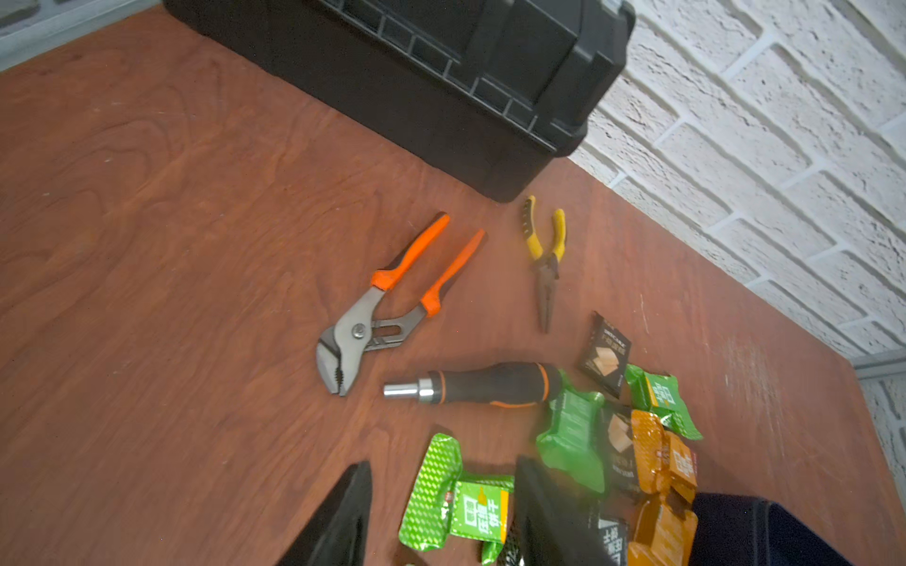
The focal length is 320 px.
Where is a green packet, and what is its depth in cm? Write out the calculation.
Location: (457, 502)
Endpoints: (414, 486), (506, 518)
Size in pixels = sqrt((506 - 414)**2 + (518 - 486)**2) = 97 px
True size ~ 6.9 cm
Distance = focal length * true size / size in pixels = 320 * 6.9 / 97 = 22.8 cm
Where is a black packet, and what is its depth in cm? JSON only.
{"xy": [605, 354], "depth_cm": 33.4}
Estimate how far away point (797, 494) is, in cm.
39.0
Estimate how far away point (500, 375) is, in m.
0.258
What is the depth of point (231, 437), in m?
0.203
